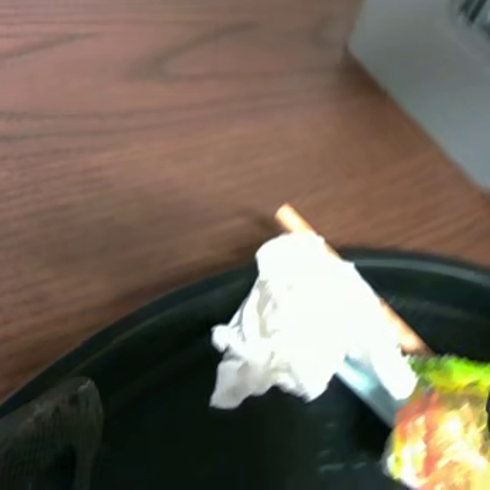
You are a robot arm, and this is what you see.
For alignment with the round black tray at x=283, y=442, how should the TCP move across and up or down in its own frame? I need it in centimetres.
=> Left: 0.4 centimetres and down: 6.8 centimetres
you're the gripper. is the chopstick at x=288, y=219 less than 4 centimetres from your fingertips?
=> Nope
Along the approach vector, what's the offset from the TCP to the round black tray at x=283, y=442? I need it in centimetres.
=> Roughly 4.5 centimetres
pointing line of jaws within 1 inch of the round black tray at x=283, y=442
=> Nope
